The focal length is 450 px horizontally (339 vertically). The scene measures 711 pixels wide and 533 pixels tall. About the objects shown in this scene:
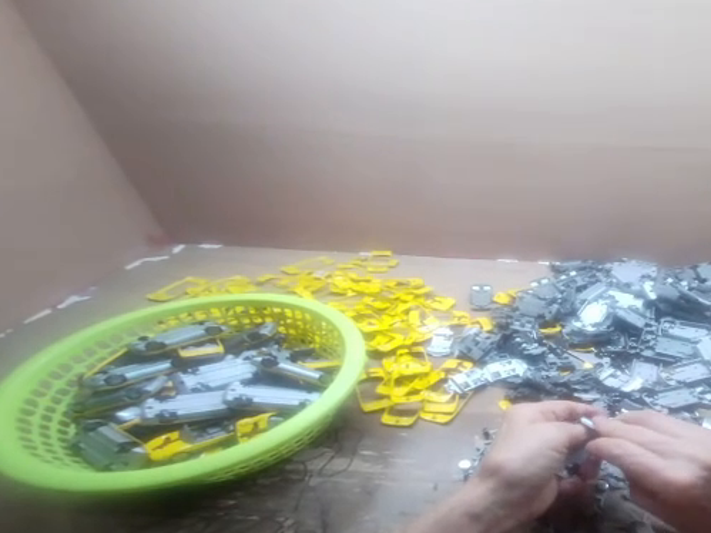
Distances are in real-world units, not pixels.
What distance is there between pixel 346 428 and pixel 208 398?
102 mm

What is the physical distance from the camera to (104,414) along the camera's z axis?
37.2 cm

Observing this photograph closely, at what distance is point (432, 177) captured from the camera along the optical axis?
0.67 metres

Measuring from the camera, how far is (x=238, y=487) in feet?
1.09

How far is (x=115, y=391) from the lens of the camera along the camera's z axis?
0.38 meters

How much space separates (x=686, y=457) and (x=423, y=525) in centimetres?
14.4

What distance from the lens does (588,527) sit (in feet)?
0.73

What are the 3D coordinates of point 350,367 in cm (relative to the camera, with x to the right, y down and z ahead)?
(-0.6, 9.5, 33.5)

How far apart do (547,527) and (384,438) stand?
0.513ft

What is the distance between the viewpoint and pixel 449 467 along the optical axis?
30.4 centimetres

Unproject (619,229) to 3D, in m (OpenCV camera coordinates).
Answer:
(0.359, -0.082, 0.585)

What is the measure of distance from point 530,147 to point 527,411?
1.665 ft

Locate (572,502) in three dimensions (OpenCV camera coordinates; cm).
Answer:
(13.6, 20.9, 24.3)

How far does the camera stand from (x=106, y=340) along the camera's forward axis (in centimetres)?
43.5

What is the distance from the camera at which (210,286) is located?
2.137ft

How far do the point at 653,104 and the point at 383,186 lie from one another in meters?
0.38

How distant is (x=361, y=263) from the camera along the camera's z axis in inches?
26.52
